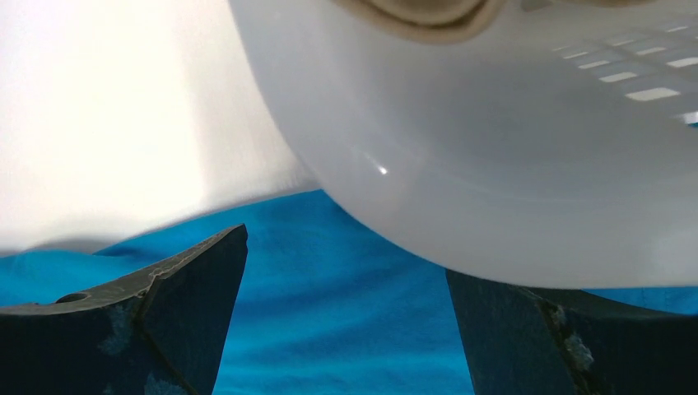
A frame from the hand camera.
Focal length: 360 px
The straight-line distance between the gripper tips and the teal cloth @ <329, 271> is 0.030 meters.
